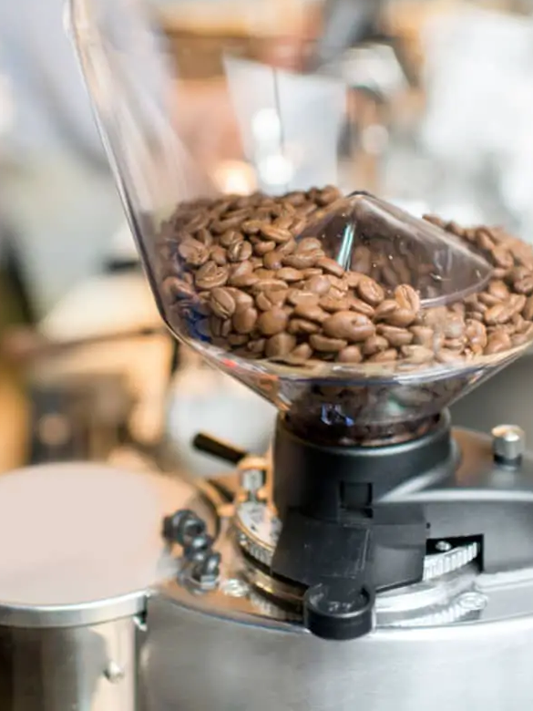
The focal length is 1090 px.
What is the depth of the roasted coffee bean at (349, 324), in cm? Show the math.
Endpoints: (325, 320), (375, 332)
Real size ≈ 2.0 cm
Size in the image = √((375 - 325)² + (332 - 320)²) = 51 px
Distance = focal length · real size / size in the image = 1090 · 2.0 / 51 = 42.7 cm
